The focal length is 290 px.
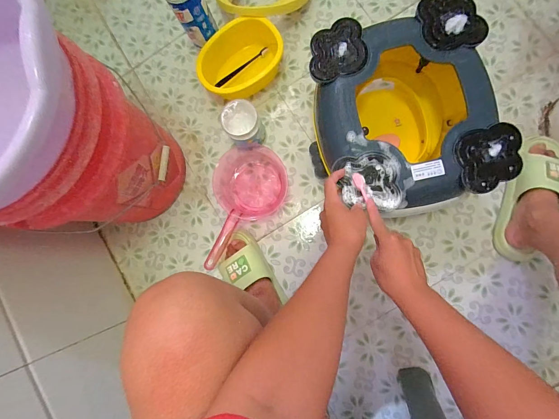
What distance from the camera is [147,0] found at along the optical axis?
836 millimetres

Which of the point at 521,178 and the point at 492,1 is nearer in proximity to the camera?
the point at 521,178

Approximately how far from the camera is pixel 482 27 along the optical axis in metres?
0.490

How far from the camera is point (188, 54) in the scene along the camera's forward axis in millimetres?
809

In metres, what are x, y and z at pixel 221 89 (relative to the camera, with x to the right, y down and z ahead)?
(-0.147, -0.305, 0.737)

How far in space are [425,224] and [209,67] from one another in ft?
2.110

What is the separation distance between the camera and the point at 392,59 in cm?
63.6

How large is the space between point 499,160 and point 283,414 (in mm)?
482

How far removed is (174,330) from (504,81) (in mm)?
892

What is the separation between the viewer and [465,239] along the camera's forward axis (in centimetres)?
67.3

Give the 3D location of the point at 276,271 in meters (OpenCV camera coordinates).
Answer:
(-0.008, 0.153, 0.716)

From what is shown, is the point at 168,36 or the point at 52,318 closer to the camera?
the point at 52,318

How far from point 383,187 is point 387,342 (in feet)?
1.306

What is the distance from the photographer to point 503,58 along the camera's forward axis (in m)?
0.712

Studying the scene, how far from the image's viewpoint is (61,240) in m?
0.660

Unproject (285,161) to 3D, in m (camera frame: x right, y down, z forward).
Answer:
(0.015, -0.122, 0.736)

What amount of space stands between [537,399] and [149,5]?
111.8 cm

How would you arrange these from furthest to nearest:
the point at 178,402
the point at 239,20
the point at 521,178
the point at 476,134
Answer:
the point at 239,20, the point at 521,178, the point at 476,134, the point at 178,402

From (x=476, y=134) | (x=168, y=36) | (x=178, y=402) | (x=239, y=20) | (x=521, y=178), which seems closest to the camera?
(x=178, y=402)

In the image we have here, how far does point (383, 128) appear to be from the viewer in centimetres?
68.0

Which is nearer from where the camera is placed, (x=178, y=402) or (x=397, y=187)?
(x=178, y=402)

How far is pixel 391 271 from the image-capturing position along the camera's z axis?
0.388 metres

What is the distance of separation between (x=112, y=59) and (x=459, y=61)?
87.3cm
